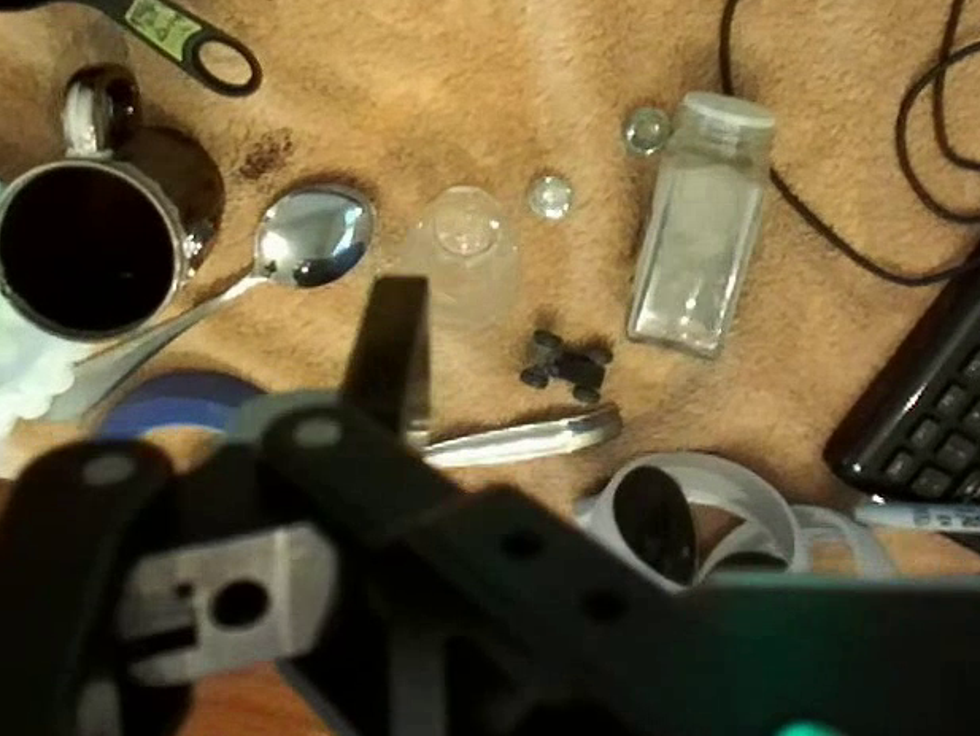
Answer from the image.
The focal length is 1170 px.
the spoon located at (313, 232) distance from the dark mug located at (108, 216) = 0.09 meters
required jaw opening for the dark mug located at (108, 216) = 0.07 meters
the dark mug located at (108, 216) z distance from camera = 0.46 meters
